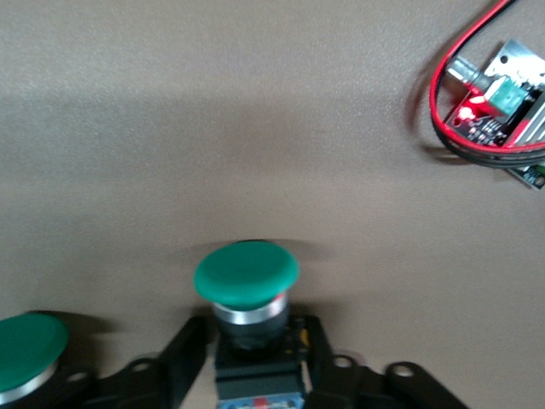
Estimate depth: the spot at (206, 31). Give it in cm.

Around 11.5 centimetres.

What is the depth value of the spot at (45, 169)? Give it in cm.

Looks like 12.8 centimetres.

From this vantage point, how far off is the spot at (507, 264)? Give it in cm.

Its depth is about 14.3 centimetres.

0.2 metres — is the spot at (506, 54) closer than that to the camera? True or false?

true

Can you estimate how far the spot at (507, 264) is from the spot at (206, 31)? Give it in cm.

They're about 15.5 centimetres apart.

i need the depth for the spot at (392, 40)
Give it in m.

Approximately 0.117 metres.

